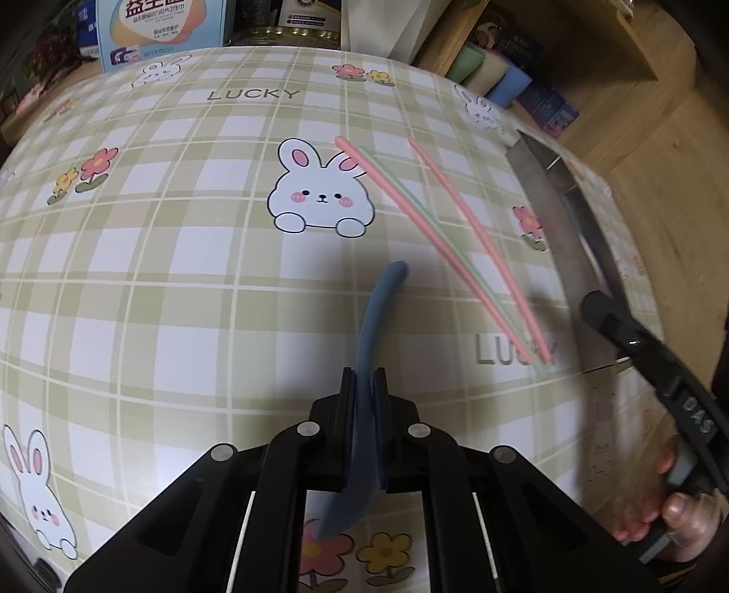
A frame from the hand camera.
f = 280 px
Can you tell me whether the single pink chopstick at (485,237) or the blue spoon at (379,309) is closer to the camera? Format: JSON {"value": "blue spoon"}
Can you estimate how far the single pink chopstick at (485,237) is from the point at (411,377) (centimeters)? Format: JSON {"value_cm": 12.8}
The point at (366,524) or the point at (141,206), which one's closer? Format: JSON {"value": "point at (366,524)"}
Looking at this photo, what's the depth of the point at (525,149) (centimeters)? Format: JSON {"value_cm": 24.5}
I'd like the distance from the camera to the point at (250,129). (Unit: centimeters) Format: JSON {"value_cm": 18.2}
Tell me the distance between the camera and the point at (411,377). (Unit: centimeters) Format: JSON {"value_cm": 14.8}
